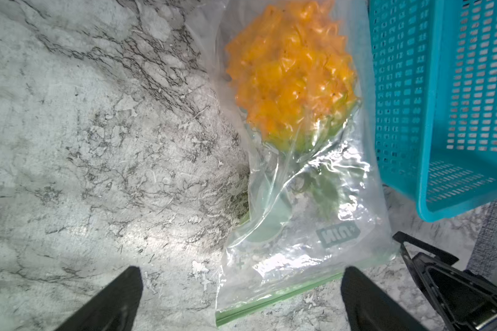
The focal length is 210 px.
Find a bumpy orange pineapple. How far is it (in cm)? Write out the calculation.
Position in the image: (291, 74)
Opposite edges: (235, 95), (349, 54)
Size in pixels = √((349 - 235)² + (95 - 54)²) = 121 px
True size ≈ 9.9 cm
Distance from the camera = focal length × true size / size in pixels = 210 × 9.9 / 121 = 17.2 cm
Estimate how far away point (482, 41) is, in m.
0.329
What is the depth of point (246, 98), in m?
0.183
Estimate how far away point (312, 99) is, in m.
0.166
